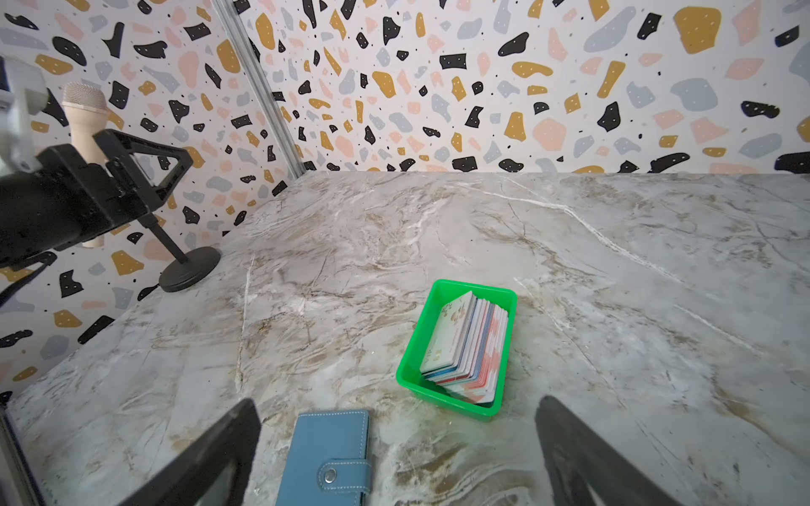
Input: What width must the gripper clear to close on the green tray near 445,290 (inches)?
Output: about 3.8 inches
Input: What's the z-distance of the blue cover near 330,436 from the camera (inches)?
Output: about 10.9 inches
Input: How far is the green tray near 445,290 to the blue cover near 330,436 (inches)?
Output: about 7.4 inches
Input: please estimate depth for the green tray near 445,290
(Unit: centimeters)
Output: about 34.7 centimeters
